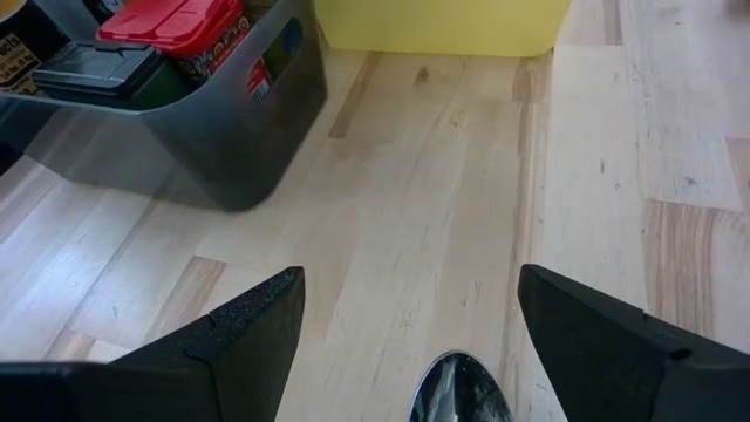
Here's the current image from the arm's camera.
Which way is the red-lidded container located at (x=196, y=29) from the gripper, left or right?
left
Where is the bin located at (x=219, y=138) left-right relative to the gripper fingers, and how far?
left by 0.086m
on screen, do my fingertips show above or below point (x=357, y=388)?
above
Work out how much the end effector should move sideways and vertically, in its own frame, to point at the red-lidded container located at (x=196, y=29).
left by 0.093m, up by 0.076m
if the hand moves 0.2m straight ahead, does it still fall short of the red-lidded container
no
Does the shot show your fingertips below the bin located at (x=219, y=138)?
yes
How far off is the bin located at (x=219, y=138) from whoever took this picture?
about 0.179m
